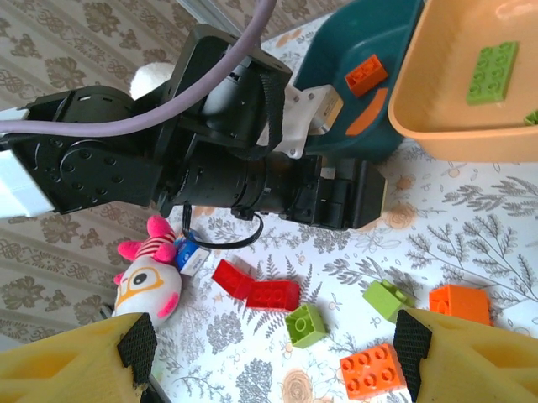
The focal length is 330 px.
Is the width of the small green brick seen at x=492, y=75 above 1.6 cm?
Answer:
Yes
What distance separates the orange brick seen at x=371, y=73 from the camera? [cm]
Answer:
About 42.4 cm
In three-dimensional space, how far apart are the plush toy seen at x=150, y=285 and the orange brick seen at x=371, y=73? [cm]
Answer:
About 43.0 cm
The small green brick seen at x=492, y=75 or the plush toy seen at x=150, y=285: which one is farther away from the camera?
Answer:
The plush toy
